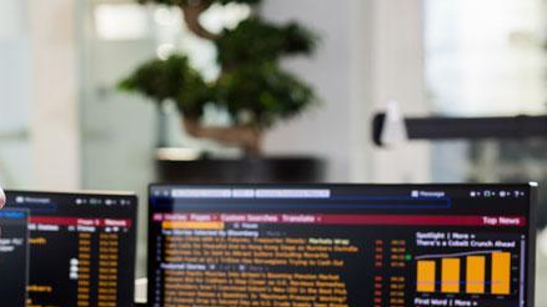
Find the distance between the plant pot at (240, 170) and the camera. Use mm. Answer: 4709
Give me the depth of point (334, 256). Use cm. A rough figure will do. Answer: 236
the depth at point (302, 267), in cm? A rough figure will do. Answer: 238
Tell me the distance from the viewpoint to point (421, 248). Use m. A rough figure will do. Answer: 2.32
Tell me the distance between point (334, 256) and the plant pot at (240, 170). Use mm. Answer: 2361
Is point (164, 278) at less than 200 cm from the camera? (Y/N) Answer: N
